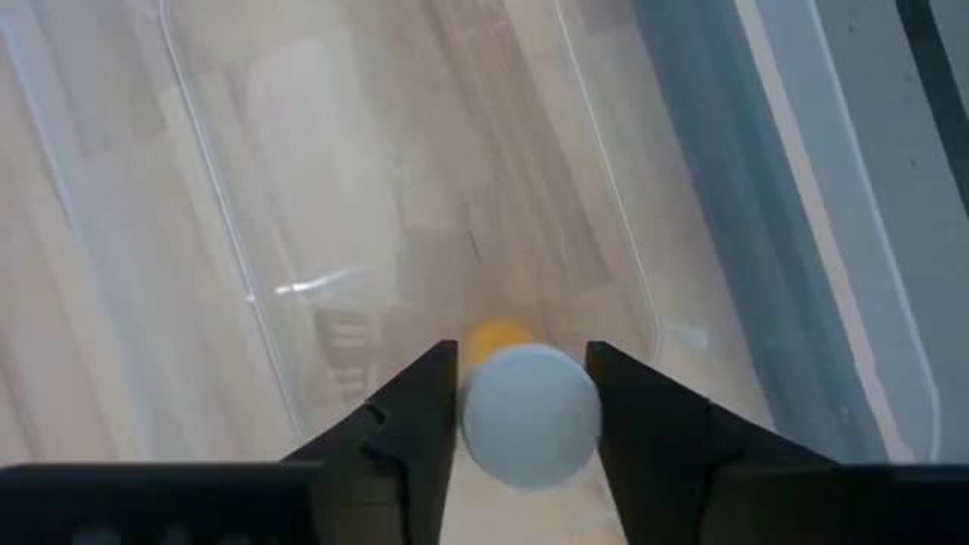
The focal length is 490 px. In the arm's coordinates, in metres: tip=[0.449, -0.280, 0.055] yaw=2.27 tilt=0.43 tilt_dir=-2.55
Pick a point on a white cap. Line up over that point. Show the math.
White cap: at (529, 412)
Where the gripper would land: (529, 359)
Gap right in the picture ≈ -0.003 m
Gap up in the picture ≈ -0.007 m
Picture right, in the arm's axes = (cos(yaw), sin(yaw)) = (cos(2.27), sin(2.27)) = (-0.644, 0.765)
Picture up, in the arm's axes = (-sin(yaw), cos(yaw)) = (-0.765, -0.644)
Move = gap right * picture right + gap up * picture up = -0.003 * (-0.644, 0.765) + (-0.007) * (-0.765, -0.644) = (0.007, 0.002) m
New position = tip + move = (0.449, -0.280) + (0.007, 0.002) = (0.456, -0.278) m
Distance to move = sqrt(0.007^2 + 0.002^2) = 0.007 m
Already lined up (within 0.02 m)? 0.007 < 0.02, so yes
